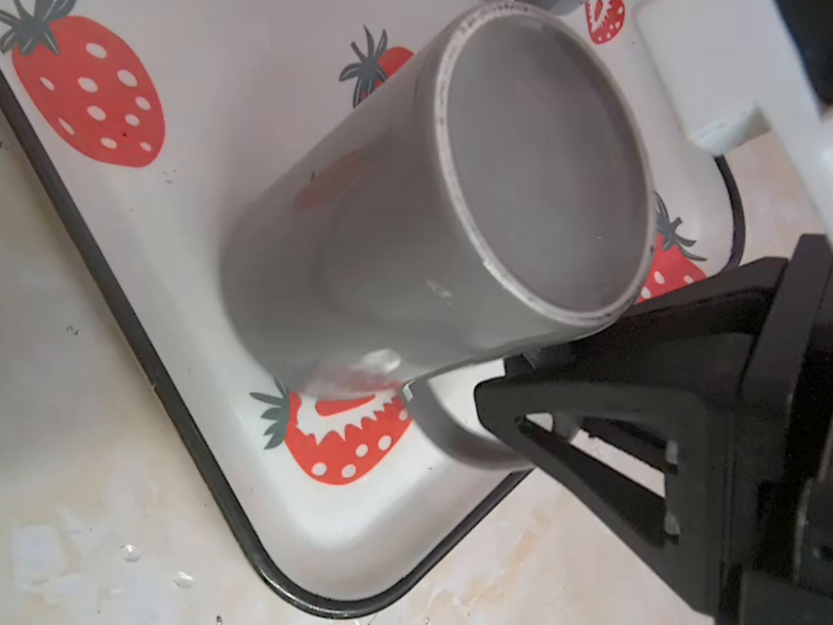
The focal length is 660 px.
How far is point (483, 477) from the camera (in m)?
0.279
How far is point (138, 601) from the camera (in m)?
0.204
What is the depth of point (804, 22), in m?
0.099
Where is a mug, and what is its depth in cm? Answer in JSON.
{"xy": [448, 240], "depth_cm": 14.1}
